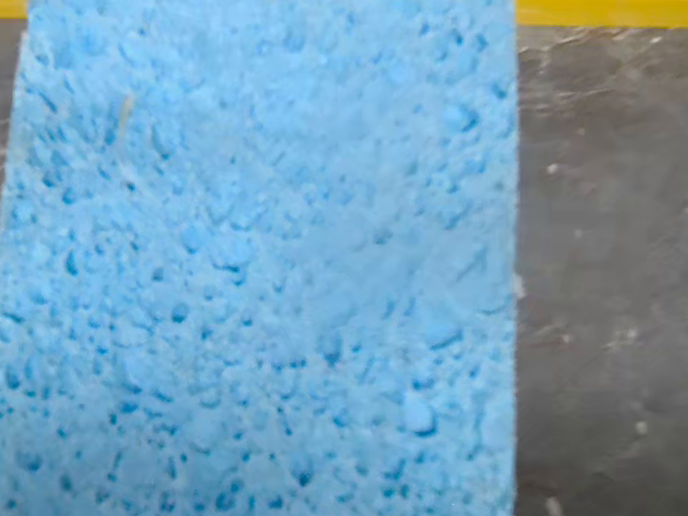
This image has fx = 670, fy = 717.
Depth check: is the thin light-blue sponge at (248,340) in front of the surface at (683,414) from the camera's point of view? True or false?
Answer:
true
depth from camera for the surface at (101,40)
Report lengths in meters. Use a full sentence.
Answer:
The surface at (101,40) is at a depth of 0.094 m.
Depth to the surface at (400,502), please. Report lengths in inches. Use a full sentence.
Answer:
The camera sees the surface at (400,502) at a depth of 3.3 in.
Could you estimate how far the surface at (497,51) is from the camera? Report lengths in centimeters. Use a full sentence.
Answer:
The surface at (497,51) appears at a camera distance of 10.9 cm.
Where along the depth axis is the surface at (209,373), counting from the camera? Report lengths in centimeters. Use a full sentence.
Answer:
Seen from the camera, the surface at (209,373) lies at a depth of 8.4 cm.
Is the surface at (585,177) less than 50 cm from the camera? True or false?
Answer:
true
